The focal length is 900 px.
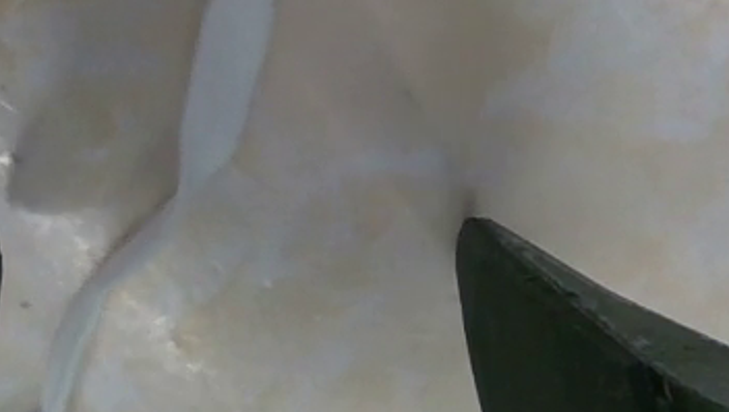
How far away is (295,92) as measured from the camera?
143 mm

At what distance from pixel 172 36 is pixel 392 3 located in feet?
0.11

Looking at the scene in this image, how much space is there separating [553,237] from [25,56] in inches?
3.63

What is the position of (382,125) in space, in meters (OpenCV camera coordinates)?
(0.002, -0.013, 0.145)

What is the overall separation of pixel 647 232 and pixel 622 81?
2.7 cm

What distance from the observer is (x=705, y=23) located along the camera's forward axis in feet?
0.45

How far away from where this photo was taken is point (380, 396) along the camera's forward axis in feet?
0.56

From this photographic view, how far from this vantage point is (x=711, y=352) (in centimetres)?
9.9

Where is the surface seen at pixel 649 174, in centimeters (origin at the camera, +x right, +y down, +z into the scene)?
(4.5, -0.5, 15.0)

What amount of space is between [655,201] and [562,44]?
3.1cm

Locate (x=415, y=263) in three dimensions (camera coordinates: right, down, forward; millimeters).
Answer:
(8, 10, 158)

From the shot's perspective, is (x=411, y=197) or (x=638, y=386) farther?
(x=411, y=197)

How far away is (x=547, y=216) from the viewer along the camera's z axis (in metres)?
0.15

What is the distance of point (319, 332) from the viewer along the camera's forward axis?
0.539 feet

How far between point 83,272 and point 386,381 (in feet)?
0.19

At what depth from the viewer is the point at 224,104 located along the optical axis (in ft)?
0.47

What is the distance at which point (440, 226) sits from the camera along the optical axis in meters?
0.15

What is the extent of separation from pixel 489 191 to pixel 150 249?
0.194 feet

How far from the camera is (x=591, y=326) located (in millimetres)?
102
